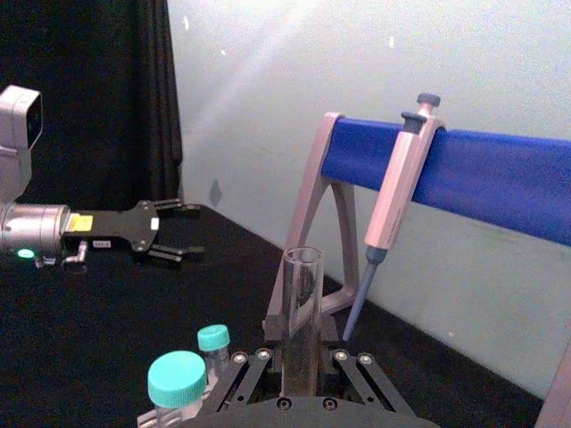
- Report the depth value at the spot at pixel x=454, y=94.
[A] 156.5 centimetres
[B] 19.7 centimetres
[C] 39.3 centimetres
[D] 78.4 centimetres
- C
- Can you tell if the spot at pixel x=153, y=19 is more than 200 centimetres away from the camera?
[A] Yes
[B] No
- B
- I want to know how far the spot at pixel x=520, y=160 is from the camera.
[A] 11.9 centimetres
[B] 25.3 centimetres
- B
- Which is the far one, the spot at pixel x=115, y=327 or the spot at pixel x=172, y=95?
[A] the spot at pixel x=172, y=95
[B] the spot at pixel x=115, y=327
- A
